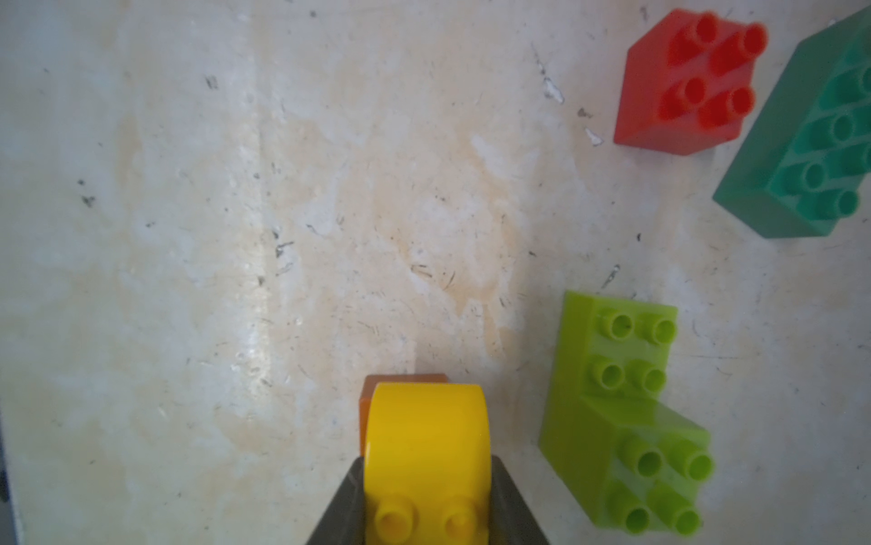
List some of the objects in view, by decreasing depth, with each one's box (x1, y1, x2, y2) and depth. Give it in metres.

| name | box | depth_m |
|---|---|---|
| lime green toy block | [549, 291, 677, 401] | 0.104 |
| red toy block | [614, 9, 768, 155] | 0.096 |
| lime green toy block | [539, 396, 714, 536] | 0.086 |

